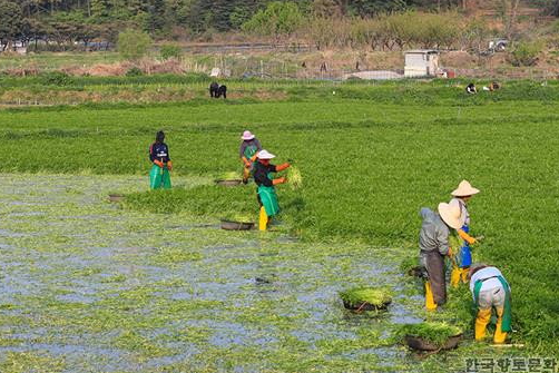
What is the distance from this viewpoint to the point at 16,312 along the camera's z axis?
1431 cm

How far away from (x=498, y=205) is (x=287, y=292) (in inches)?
282

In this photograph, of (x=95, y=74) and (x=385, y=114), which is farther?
(x=95, y=74)

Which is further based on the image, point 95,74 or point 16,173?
point 95,74

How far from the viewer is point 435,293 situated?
1417 centimetres

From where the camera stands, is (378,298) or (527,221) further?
(527,221)

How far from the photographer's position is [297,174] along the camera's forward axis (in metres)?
22.2

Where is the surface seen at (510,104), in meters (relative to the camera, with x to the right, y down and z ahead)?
(12.00, -4.28, 53.53)

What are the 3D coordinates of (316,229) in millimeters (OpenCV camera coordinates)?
(721, 839, 19994)

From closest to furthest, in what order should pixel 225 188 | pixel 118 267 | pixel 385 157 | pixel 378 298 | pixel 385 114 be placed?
pixel 378 298
pixel 118 267
pixel 225 188
pixel 385 157
pixel 385 114

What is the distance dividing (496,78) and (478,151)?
43898 mm

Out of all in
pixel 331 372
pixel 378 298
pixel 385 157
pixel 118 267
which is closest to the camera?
pixel 331 372

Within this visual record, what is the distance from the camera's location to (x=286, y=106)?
5311 cm

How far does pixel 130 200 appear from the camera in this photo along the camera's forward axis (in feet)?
79.4

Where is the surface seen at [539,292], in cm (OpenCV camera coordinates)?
(345, 140, 1368)

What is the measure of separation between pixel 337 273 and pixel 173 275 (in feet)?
8.69

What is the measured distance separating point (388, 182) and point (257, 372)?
14.0m

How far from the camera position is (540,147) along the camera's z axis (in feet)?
107

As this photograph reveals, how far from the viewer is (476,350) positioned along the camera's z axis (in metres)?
12.2

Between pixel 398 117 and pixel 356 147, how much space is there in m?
12.3

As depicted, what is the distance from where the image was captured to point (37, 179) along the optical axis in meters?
29.6

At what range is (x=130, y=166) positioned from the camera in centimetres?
3136

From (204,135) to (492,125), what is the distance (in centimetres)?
1181
